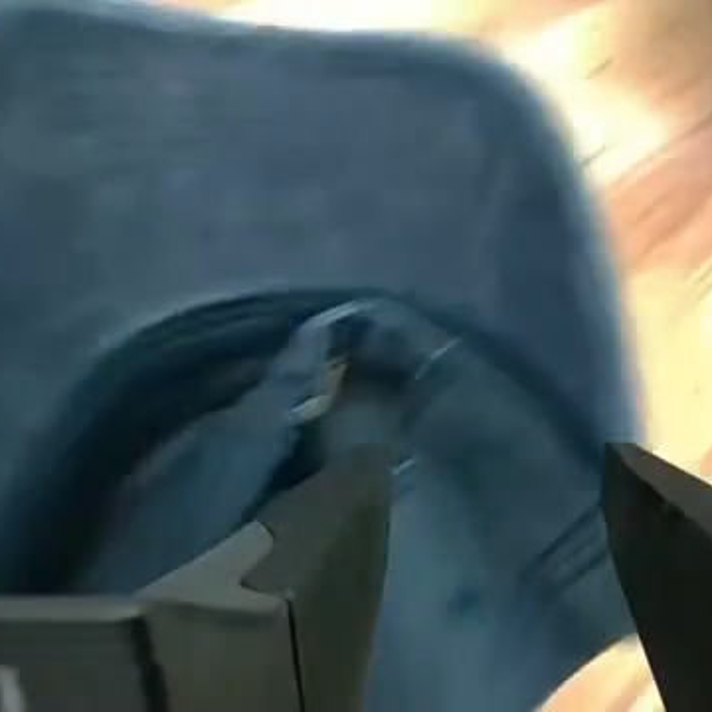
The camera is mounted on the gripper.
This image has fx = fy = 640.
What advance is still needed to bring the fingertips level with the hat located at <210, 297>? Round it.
about 6 cm
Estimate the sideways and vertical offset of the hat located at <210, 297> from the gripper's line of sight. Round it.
7 cm left / 1 cm up
